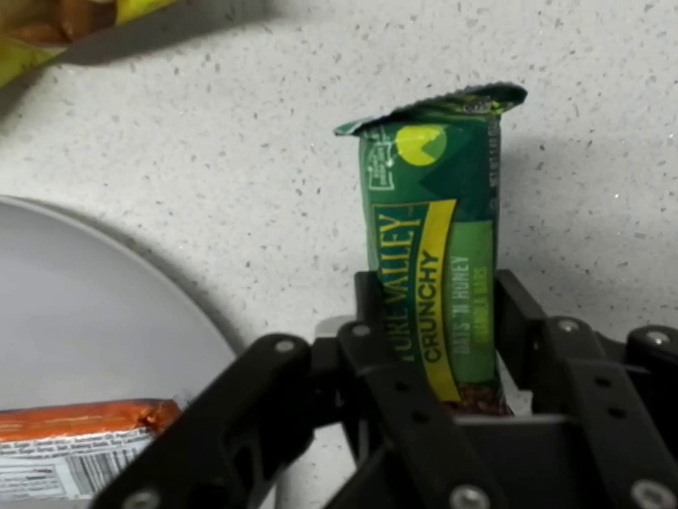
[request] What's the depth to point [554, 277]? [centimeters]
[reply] approx. 22 cm
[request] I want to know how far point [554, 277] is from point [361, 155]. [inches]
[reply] approx. 5 in
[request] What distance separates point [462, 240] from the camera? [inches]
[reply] approx. 6 in
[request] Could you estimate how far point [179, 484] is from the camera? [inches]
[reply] approx. 3 in
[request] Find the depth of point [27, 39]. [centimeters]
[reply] approx. 18 cm
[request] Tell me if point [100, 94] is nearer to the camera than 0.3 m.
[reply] yep
